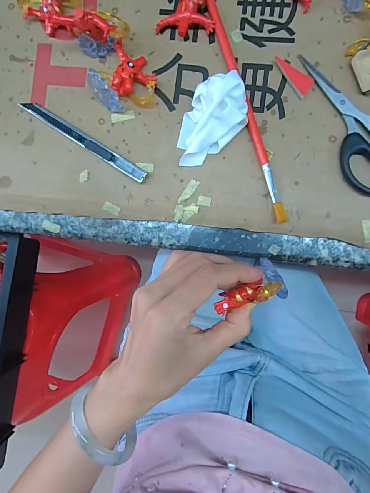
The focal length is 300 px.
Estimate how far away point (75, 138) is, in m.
0.262
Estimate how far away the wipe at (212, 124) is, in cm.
23.9
